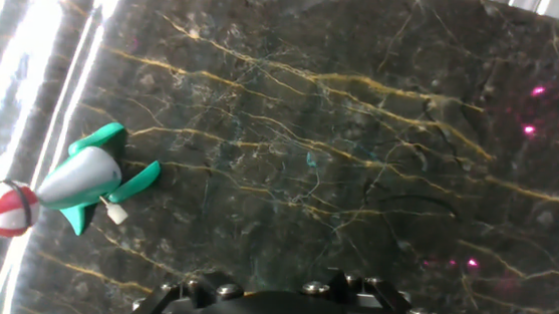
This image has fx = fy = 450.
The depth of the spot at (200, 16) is 28.9cm.
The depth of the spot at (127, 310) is 30.5cm.
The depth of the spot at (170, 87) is 29.4cm.
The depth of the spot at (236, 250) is 29.3cm.
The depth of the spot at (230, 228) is 29.3cm.
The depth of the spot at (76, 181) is 25.2cm.
